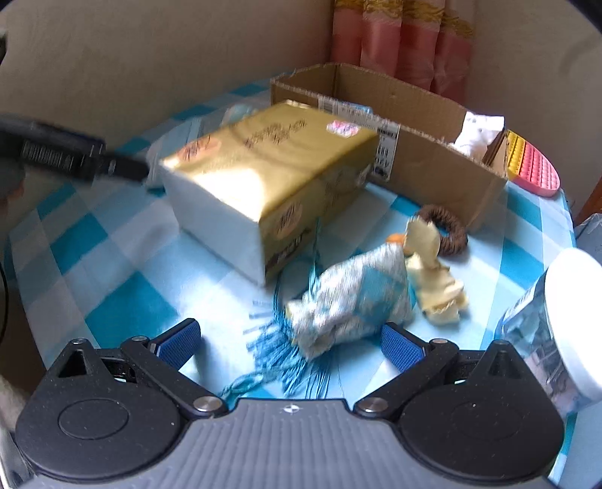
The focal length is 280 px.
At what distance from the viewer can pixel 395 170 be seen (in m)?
0.217

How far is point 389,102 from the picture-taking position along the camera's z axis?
0.291 metres

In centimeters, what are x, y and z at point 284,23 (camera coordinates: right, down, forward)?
(-1.6, -44.8, 39.4)

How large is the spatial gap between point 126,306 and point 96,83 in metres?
0.282

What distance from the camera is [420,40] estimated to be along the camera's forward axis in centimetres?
40.8

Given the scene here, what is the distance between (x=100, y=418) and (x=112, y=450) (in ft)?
0.036

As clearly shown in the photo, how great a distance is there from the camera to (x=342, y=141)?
0.574 feet

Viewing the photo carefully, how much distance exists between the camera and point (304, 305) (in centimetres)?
13.8

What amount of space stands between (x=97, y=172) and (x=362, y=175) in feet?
0.625

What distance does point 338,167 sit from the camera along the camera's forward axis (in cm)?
16.8

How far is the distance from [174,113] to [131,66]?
110mm

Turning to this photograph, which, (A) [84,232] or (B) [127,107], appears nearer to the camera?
(A) [84,232]

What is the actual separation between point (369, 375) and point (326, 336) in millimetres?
37

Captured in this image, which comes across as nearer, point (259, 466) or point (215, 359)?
point (259, 466)

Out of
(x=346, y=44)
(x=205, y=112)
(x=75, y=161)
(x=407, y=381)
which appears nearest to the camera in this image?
(x=407, y=381)

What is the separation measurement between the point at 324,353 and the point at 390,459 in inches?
4.40

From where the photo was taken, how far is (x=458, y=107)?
0.238 meters

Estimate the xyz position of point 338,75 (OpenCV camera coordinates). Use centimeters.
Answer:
(5.9, -23.9, 30.5)

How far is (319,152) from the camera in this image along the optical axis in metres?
0.164

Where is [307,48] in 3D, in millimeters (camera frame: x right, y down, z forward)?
(33, -460, 487)

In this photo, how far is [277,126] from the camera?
18.5 centimetres

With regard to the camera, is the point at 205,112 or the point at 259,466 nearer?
the point at 259,466

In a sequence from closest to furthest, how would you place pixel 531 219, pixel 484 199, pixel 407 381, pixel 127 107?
pixel 407 381 → pixel 484 199 → pixel 531 219 → pixel 127 107
